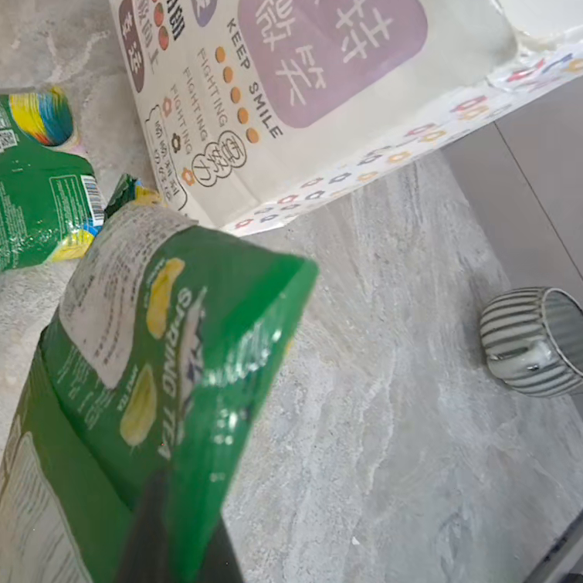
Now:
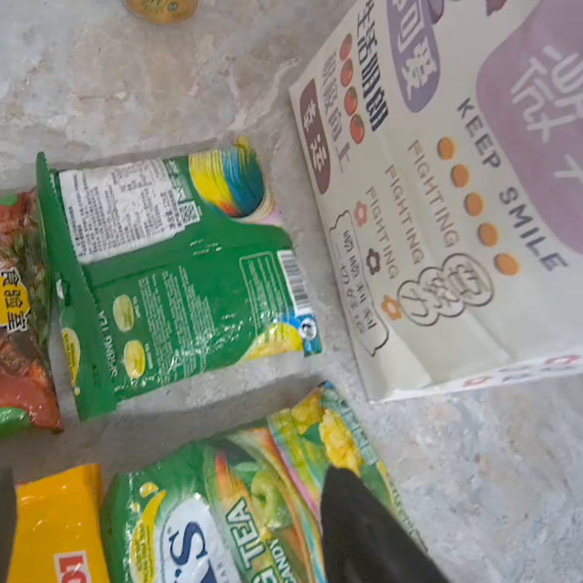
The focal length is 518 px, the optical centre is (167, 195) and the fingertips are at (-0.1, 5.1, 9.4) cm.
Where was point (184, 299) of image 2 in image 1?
[1, 206]
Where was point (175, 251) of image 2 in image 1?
out of view
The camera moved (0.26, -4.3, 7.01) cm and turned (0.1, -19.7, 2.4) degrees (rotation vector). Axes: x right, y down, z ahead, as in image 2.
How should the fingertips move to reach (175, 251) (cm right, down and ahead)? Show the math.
In image 1: out of view, so can't triangulate
Depth by eye: about 28.8 cm
Right of the camera: about 0.4 cm
Down from the camera: about 2.9 cm
Offset = (right, down, depth) - fingertips = (0.4, 2.9, 28.8) - (-0.1, 5.1, 9.4) = (0.5, -2.2, 19.4) cm
If I closed now, would that point be between the fingertips? no
